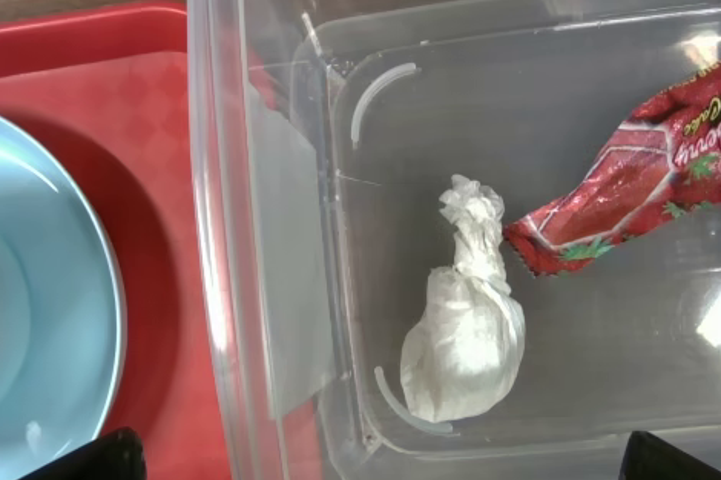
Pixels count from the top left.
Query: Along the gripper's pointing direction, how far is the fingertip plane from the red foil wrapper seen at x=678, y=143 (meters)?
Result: 0.114 meters
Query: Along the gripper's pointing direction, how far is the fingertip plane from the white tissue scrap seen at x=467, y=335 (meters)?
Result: 0.067 meters
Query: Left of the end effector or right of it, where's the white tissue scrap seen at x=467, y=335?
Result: right
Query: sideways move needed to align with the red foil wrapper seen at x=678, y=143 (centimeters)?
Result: right: 10.9 centimeters
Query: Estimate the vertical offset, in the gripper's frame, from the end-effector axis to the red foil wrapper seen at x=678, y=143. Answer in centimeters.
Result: up: 3.8 centimeters
